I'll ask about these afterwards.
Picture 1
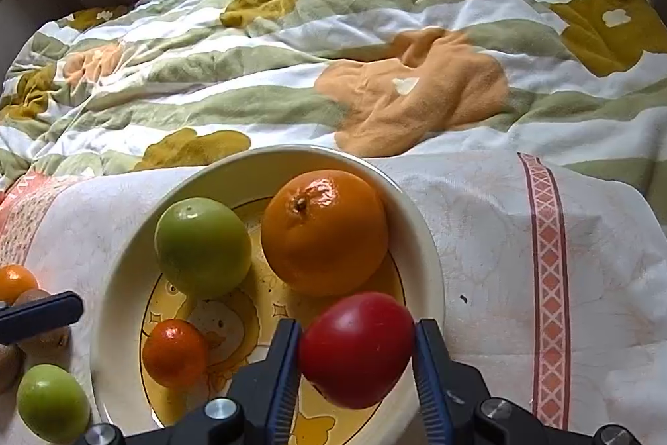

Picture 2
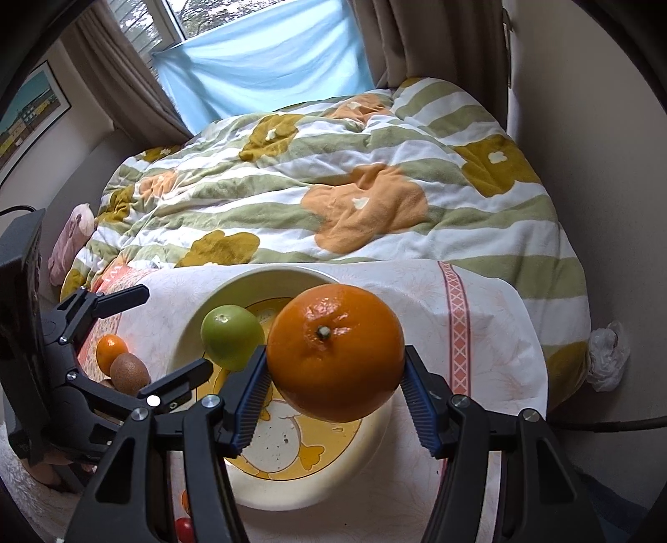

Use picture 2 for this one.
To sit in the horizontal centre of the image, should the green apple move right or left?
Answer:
Right
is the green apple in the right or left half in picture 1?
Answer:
Left
